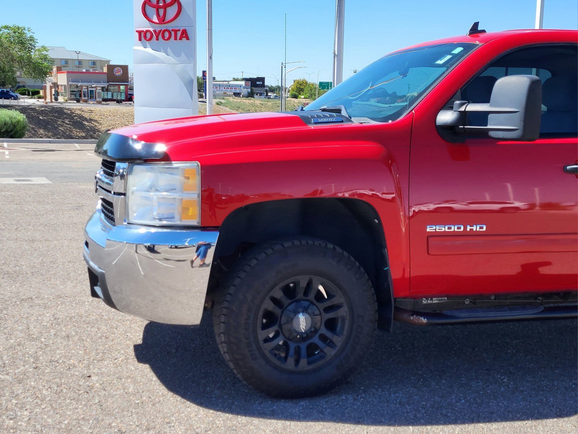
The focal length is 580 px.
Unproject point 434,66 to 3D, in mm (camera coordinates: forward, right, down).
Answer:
(3268, 818, -849)

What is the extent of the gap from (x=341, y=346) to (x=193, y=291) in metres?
0.82

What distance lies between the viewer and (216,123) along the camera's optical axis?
9.86 feet

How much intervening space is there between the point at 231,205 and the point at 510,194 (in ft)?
4.63

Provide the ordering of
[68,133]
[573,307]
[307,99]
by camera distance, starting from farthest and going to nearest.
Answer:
[307,99] > [68,133] > [573,307]

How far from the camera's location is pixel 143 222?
9.16ft

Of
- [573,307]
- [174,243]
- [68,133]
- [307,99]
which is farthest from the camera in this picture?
[307,99]

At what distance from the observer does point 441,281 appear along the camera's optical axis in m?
3.01

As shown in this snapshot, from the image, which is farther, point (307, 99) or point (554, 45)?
point (307, 99)

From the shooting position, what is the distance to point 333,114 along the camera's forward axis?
3271 mm

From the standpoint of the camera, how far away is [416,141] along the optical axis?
291 cm

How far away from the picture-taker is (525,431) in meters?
2.75

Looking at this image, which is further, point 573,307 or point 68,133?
point 68,133

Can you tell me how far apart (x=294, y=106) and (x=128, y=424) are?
49.1 m

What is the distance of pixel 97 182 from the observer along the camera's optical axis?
11.3ft

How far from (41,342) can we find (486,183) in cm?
279

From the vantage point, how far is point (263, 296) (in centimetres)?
282

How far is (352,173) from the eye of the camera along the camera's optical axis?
281 centimetres

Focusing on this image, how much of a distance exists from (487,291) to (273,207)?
1224 mm

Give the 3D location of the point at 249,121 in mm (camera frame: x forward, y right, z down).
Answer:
(3023, -208, -497)

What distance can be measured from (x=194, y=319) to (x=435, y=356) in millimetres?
1627

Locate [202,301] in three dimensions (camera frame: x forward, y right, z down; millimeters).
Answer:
(2791, -415, 407)

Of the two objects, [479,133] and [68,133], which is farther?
[68,133]
